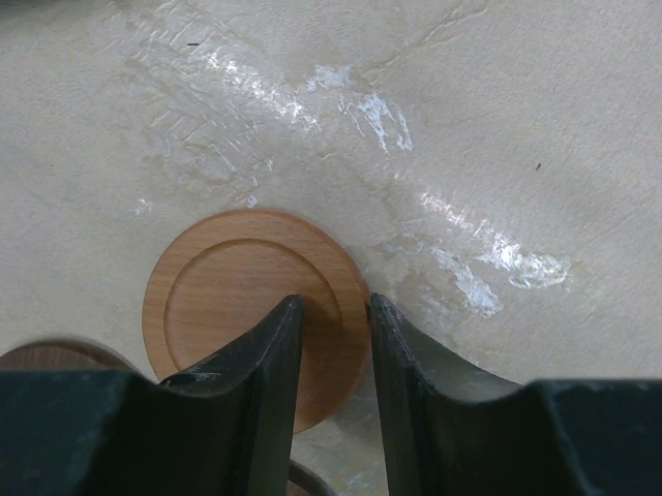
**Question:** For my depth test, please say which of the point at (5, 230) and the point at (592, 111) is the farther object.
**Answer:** My answer is the point at (5, 230).

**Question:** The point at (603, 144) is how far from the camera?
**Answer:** Close to 0.142 meters.

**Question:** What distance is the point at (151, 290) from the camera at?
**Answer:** Close to 0.157 meters.

